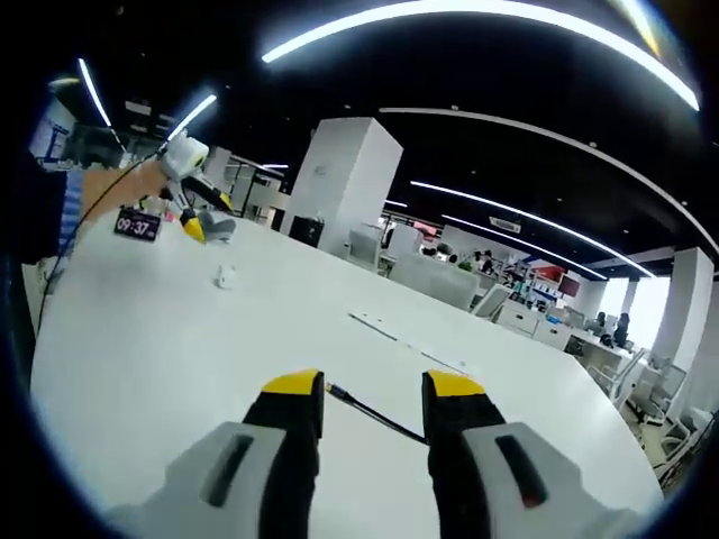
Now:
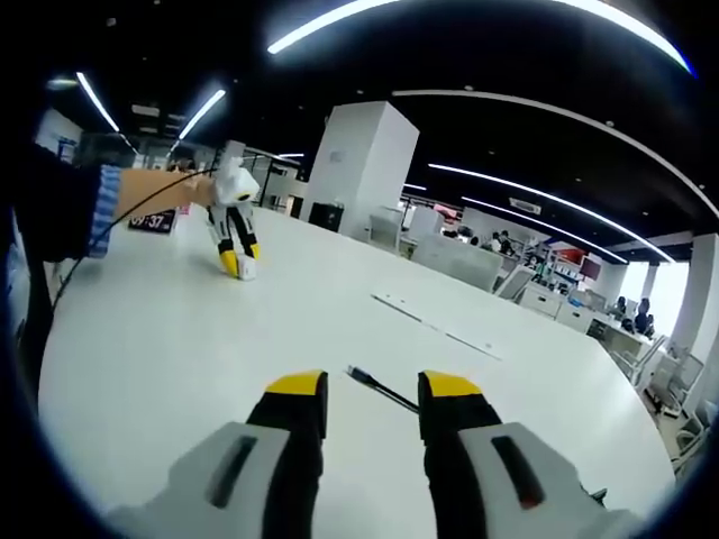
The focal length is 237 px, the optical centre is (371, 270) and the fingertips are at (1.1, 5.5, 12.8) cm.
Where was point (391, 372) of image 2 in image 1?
[369, 389]
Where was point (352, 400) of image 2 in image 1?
[332, 414]
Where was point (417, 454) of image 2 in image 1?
[395, 467]
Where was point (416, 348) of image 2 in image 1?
[392, 366]
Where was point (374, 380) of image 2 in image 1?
[351, 397]
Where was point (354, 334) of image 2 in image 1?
[331, 351]
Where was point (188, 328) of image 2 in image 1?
[171, 335]
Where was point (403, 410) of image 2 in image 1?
[381, 426]
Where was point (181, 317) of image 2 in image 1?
[164, 324]
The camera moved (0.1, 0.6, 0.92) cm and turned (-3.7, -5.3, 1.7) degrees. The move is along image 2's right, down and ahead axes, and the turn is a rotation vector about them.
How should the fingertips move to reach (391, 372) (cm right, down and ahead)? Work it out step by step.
Same point in image 1: (369, 389)
Lens distortion: small
With the camera's turn undone = (369, 389) rotated by (3.7, 5.3, -1.7) degrees = (394, 371)
Parallax in x = 394 - 391 = 3 px, too small to triangulate
Depth by eye ~ 26.8 cm
Right of the camera ~ 2.4 cm
Down from the camera ~ 12.3 cm
From the fingertips = (right, down, depth) - fingertips = (2.4, 12.3, 26.8) - (1.1, 5.5, 12.8) = (1.3, 6.8, 14.0) cm
Would the fingertips close on that exact spot? no
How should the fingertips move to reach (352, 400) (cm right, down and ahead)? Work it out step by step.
Same point in image 1: (332, 414)
Lens distortion: too large to triangulate
Depth by eye ~ 20.4 cm
Right of the camera ~ -1.9 cm
Down from the camera ~ 12.5 cm
From the fingertips = (right, down, depth) - fingertips = (-1.9, 12.5, 20.4) - (1.1, 5.5, 12.8) = (-3.0, 7.0, 7.6) cm
Would the fingertips close on that exact spot? no
